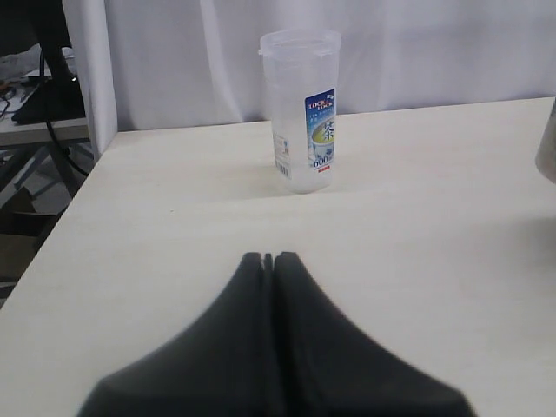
[request] At what distance from the camera does the container at x=302, y=108 appear (cm)? Roughly is fine.
[reply] 44 cm, roughly.
[request] I want the one farther from the camera, the surface at x=499, y=374 or the surface at x=162, y=216.
[reply] the surface at x=162, y=216
[request] Determine the distance from the surface at x=499, y=374 to the container at x=302, y=108. In cm, please. Roughly is fine.
[reply] Estimated: 28 cm.
[request] Work out which of the surface at x=486, y=399 and the surface at x=393, y=320 is closer to the camera.
[reply] That would be the surface at x=486, y=399.
[request] Judging from the image, how far is the surface at x=486, y=399 from the surface at x=261, y=89 (cm)? Roughly is fine.
[reply] Estimated: 51 cm.
[request] Estimate the distance that separates the surface at x=499, y=82 and the surface at x=182, y=107. In cm, please. Roughly is fine.
[reply] approx 49 cm
[request] Need depth of the surface at x=182, y=107 from the camera. In cm, please. Roughly is fine.
[reply] The camera is 67 cm from the surface at x=182, y=107.
